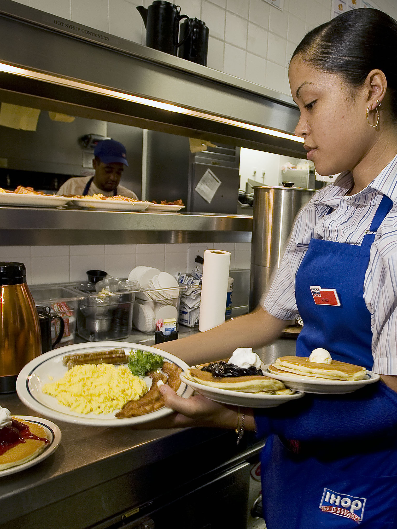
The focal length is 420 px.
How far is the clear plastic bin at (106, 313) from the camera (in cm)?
170.2
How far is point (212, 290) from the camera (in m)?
1.83
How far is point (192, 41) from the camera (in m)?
1.67
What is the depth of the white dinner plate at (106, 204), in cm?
156.5
